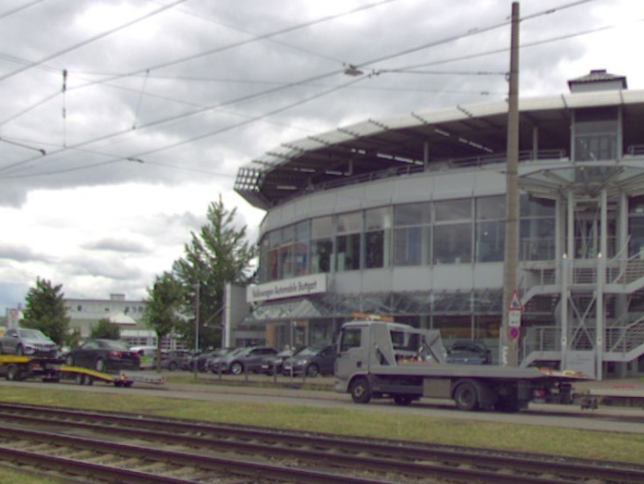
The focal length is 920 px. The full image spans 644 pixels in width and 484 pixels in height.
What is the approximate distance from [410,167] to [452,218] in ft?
21.8

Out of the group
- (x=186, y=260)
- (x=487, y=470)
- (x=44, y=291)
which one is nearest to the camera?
(x=487, y=470)

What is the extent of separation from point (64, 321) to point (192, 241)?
2221 cm

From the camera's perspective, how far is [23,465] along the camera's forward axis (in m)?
11.8

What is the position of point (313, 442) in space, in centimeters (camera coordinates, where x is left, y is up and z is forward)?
(14, -335, 1562)

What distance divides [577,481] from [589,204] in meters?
29.4

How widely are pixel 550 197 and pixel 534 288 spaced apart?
4284 mm

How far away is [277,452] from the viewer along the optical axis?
14894mm

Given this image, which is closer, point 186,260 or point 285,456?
point 285,456

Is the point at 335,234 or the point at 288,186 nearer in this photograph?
the point at 335,234

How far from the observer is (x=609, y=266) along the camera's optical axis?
3960 centimetres

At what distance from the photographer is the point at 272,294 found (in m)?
57.0

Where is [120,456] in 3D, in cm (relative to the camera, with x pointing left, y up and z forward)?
(284, -295, 1296)

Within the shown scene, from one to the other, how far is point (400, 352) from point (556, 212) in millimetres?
14564

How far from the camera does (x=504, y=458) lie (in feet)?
41.9

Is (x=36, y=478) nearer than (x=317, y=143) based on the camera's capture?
Yes

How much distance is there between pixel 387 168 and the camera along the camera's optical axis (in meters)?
56.1

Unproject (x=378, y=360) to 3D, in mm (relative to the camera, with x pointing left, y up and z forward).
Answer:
(-1762, -3594, 28450)

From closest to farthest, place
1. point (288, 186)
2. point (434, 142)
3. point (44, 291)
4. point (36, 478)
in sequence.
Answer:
1. point (36, 478)
2. point (434, 142)
3. point (44, 291)
4. point (288, 186)

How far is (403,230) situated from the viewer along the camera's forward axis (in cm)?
5424

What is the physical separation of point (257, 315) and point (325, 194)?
15.3m

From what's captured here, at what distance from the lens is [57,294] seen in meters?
58.1

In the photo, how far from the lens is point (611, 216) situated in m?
42.1
